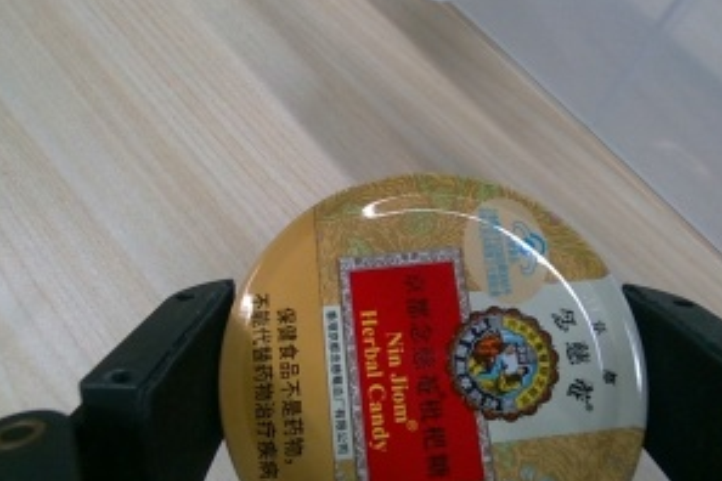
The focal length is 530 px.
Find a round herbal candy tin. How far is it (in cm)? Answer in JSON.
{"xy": [433, 409], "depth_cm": 7.7}
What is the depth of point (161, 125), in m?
0.152
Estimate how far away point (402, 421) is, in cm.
7.7
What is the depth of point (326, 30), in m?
0.161
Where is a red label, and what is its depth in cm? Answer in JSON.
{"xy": [424, 455], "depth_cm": 7.6}
